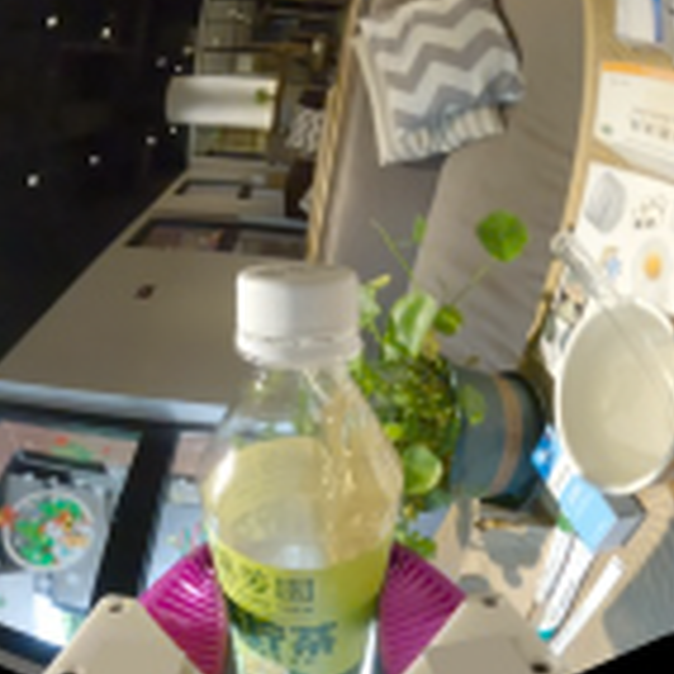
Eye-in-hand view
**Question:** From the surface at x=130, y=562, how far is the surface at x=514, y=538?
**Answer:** It's about 1.26 meters.

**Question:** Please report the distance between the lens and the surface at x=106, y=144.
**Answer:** About 3.00 meters from the camera.

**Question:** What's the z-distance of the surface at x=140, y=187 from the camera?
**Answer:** Approximately 3.81 meters.

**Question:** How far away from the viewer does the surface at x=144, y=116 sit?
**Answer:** Approximately 3.79 meters.

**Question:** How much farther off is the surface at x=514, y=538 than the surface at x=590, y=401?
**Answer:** Roughly 0.15 meters farther from the camera.

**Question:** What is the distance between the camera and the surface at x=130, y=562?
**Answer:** It's roughly 1.09 meters from the lens.

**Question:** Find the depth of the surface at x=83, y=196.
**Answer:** Estimated at 2.65 meters.

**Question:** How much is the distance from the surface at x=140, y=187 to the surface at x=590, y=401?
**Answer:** It comes to 4.52 meters.

